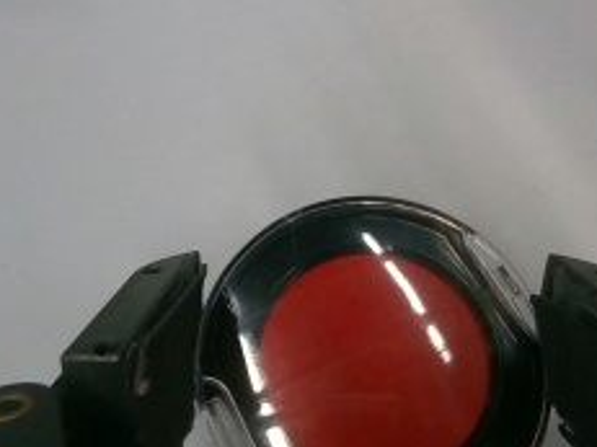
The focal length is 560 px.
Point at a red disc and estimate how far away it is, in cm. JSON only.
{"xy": [373, 360], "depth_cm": 8.3}
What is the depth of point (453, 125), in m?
0.178
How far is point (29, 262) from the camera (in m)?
0.157
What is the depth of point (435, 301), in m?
0.087
